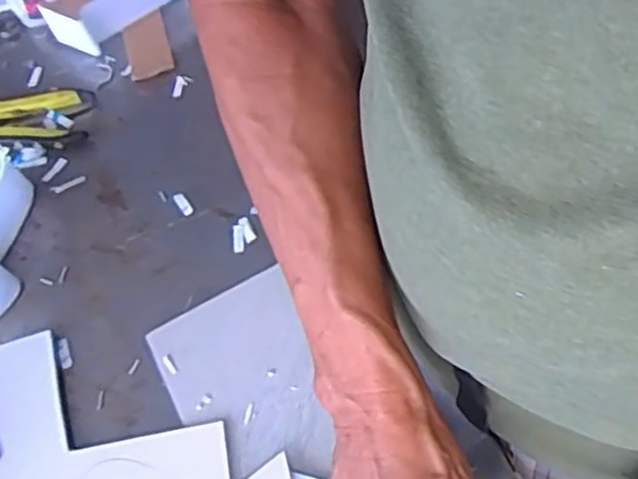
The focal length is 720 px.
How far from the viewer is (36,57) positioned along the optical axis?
0.79 meters

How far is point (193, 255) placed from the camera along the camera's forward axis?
1.910 ft

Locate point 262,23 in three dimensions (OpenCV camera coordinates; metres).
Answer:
(-0.024, -0.103, 0.363)

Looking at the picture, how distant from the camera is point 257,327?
525 millimetres

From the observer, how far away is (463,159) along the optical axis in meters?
0.27

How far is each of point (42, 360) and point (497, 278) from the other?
388mm

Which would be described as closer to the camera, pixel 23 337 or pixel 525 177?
pixel 525 177

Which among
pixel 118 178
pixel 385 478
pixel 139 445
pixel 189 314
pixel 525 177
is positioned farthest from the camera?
pixel 118 178

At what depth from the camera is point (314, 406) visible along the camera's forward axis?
476 mm

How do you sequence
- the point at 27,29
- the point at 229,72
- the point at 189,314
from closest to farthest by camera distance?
the point at 229,72
the point at 189,314
the point at 27,29

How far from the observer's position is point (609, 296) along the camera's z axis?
24.7cm

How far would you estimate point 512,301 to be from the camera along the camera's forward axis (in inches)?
10.97

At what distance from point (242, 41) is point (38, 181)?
36.9cm

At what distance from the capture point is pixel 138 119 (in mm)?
694

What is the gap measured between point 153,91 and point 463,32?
49.6 cm

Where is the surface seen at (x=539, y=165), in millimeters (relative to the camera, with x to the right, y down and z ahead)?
(80, -27, 252)

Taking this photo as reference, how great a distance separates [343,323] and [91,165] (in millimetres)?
386

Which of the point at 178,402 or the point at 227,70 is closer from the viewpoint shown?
the point at 227,70

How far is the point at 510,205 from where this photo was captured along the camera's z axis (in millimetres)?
255

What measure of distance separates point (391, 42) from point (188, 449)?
0.31 meters

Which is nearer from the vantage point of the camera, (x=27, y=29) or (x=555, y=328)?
(x=555, y=328)

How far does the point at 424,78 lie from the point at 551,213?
7.5 centimetres

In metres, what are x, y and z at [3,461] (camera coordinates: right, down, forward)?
(-0.199, 0.145, 0.511)
